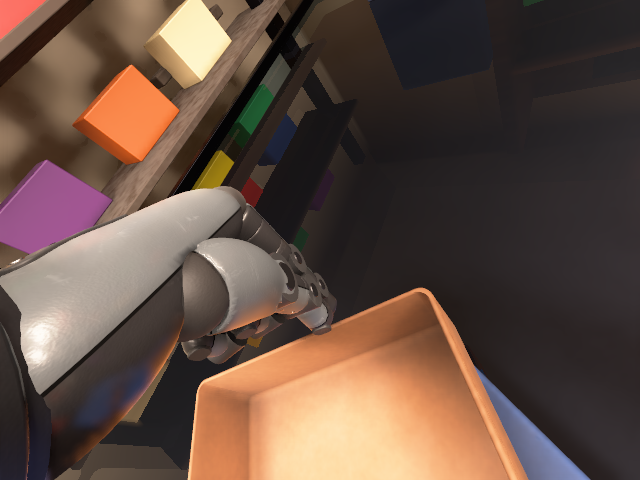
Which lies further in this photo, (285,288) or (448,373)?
(448,373)

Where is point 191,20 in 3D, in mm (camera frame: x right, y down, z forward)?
(-540, -923, 1308)

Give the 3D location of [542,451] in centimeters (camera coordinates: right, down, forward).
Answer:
(11.4, 10.8, 15.9)

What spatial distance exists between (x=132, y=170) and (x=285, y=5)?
2.163 metres

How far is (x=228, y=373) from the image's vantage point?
0.720ft

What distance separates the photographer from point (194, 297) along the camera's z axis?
3.11 inches

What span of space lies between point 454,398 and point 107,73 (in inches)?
83.80

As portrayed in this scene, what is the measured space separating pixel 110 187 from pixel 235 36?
90.9 cm

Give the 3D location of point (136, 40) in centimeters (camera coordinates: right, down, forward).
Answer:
(-102.5, -111.5, 173.9)

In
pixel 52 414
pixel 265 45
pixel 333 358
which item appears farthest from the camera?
pixel 265 45

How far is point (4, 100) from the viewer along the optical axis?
1.364 metres

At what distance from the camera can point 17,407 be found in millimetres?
43

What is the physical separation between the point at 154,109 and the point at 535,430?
4.728ft

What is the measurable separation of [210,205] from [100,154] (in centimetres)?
195.7

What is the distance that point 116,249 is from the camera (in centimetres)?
6.8

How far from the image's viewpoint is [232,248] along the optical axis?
9.4cm

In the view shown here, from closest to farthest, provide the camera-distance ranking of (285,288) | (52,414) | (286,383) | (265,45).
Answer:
(52,414)
(285,288)
(286,383)
(265,45)

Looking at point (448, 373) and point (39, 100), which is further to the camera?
point (39, 100)

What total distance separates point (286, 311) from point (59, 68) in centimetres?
202.4

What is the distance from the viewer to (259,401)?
0.259 m

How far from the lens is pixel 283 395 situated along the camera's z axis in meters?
0.250

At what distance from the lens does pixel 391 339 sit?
22.0 cm

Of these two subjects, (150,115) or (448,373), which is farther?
(150,115)
